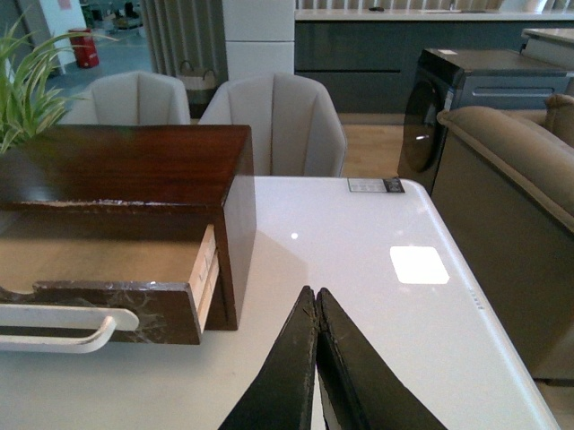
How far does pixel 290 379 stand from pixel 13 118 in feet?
2.67

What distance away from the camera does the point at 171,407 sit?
42.3 centimetres

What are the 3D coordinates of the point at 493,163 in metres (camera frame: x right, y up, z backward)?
(0.753, 0.203, -1.292)

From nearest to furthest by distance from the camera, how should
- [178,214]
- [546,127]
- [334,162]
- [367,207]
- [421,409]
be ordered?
[421,409], [178,214], [367,207], [334,162], [546,127]

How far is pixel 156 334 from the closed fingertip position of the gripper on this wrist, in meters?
0.28

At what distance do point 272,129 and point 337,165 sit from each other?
0.923 ft

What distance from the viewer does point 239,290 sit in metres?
0.51

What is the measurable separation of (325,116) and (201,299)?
90.8cm

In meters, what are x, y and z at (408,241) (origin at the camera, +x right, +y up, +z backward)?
(0.240, -0.044, -0.705)

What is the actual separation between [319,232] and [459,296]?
278 millimetres

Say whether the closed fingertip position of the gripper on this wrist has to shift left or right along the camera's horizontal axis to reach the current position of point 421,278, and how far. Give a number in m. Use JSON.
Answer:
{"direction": "right", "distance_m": 0.226}

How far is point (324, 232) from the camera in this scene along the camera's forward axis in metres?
0.73

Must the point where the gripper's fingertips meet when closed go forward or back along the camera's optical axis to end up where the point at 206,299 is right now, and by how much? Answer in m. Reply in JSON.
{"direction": "forward", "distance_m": 0.274}

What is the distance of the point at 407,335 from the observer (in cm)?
51.6

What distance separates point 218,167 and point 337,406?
1.358 feet

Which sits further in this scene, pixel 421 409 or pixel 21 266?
pixel 21 266

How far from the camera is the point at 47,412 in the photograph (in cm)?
42.0

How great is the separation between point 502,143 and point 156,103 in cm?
121.8

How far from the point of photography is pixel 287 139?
1238 mm

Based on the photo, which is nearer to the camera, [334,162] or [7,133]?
[7,133]

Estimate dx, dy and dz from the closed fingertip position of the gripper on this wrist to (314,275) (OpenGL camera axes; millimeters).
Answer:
(39, -75, -519)

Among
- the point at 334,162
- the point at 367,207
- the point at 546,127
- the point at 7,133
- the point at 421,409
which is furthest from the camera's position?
the point at 546,127

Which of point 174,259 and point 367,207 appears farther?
point 367,207

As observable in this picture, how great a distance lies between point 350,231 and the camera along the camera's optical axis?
2.395ft

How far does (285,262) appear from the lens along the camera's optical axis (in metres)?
0.65

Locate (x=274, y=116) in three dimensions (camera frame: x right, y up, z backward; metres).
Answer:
(-0.043, 0.354, -1.234)

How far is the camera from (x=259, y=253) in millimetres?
666
